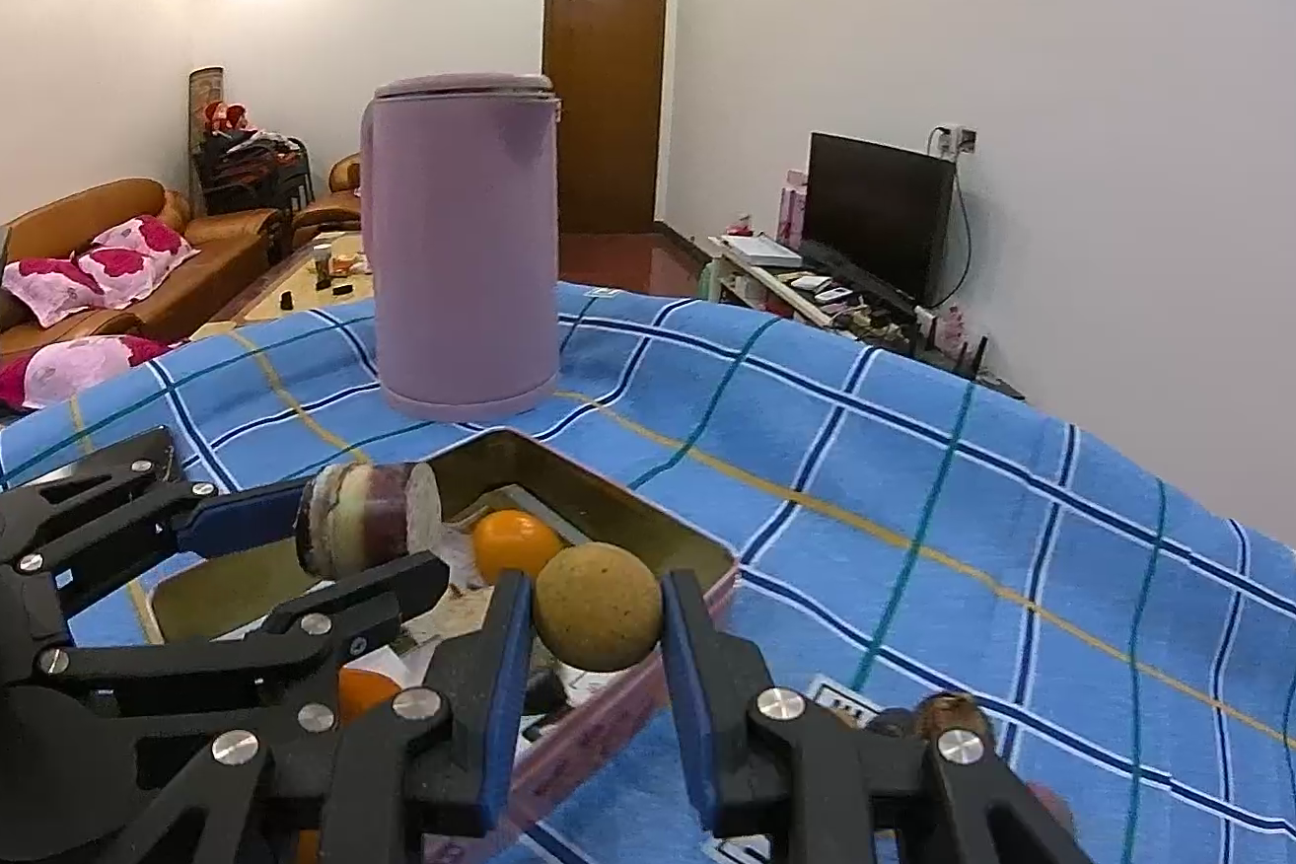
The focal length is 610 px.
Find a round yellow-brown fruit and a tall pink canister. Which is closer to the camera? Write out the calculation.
Round yellow-brown fruit: pixel (597, 597), depth ≈ 11.0 cm
Tall pink canister: pixel (455, 151), depth ≈ 32.6 cm
Compare the depths: 11.0 < 32.6
Answer: round yellow-brown fruit
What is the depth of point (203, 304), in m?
2.16
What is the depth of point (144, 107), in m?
2.64
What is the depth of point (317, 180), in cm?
378.2
